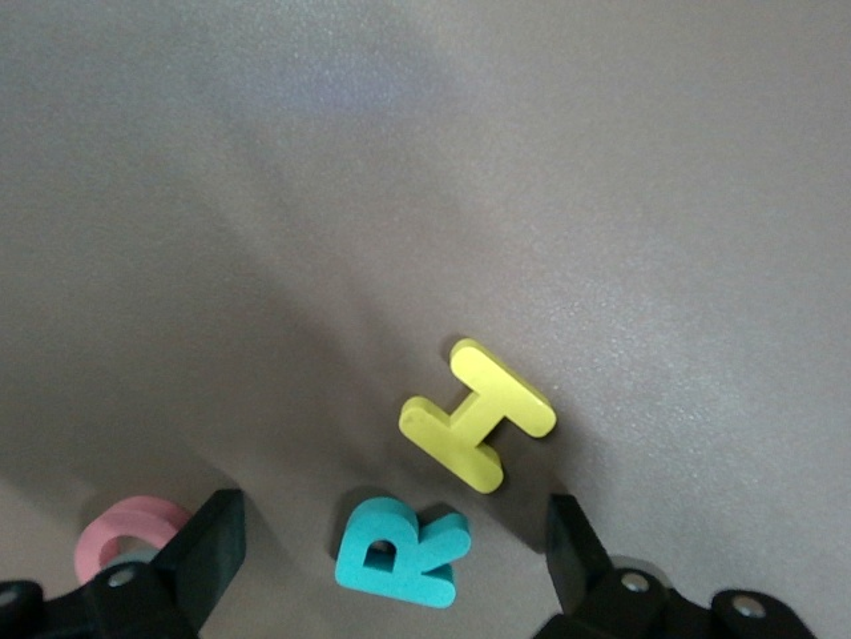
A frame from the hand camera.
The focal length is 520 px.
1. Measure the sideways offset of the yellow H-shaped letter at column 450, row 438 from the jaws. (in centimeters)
right: 1.6
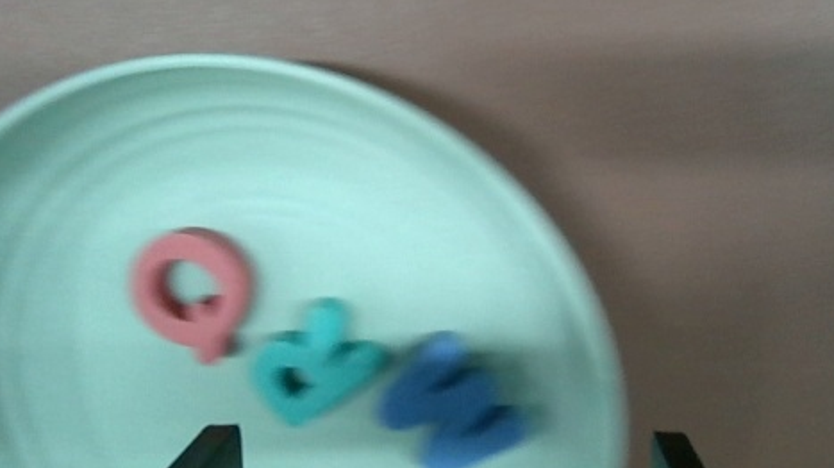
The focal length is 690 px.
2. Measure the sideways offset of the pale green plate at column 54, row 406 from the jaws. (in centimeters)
left: 12.3
